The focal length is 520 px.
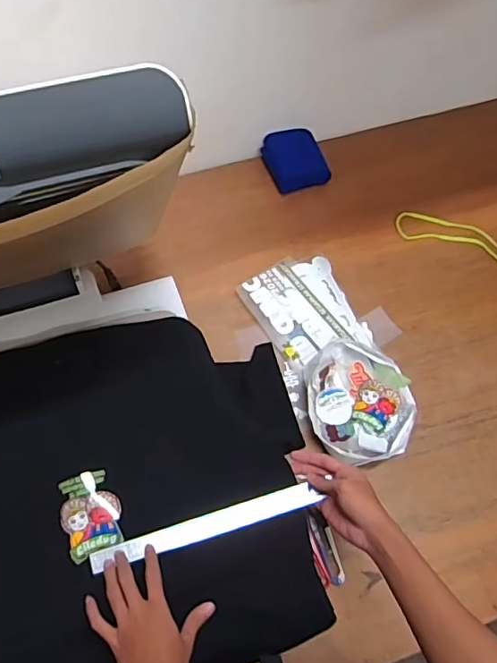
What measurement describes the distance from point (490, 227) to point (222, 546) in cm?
79.3

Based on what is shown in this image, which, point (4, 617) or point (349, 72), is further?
point (349, 72)

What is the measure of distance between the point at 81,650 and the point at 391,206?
0.922 meters

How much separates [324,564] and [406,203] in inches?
27.42

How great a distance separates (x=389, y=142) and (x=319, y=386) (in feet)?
1.784

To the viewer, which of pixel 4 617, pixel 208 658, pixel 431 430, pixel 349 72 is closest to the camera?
pixel 4 617

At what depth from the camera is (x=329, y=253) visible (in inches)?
38.09

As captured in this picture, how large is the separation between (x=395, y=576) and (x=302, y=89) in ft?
2.747

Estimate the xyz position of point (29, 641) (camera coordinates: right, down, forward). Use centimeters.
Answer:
(-27.4, 38.9, 60.9)

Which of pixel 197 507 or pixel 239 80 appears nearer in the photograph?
pixel 197 507

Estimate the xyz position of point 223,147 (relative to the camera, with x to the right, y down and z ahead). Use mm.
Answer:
(-50, -339, 992)

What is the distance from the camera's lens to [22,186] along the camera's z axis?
1.252 feet

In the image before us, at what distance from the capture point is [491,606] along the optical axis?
2.452 feet

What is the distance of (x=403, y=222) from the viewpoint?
101.4 centimetres

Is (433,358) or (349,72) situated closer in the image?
(433,358)

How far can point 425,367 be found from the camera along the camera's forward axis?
2.904 feet

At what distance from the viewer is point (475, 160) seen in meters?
1.057

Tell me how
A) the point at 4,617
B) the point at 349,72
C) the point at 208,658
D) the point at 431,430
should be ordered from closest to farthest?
the point at 4,617, the point at 208,658, the point at 431,430, the point at 349,72

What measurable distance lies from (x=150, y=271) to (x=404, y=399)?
48.9 centimetres

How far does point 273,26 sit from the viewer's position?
0.873 m

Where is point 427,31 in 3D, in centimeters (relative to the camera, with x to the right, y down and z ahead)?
(32.8, -54.6, 101.2)

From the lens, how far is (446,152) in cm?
105.8

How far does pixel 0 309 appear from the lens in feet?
2.581
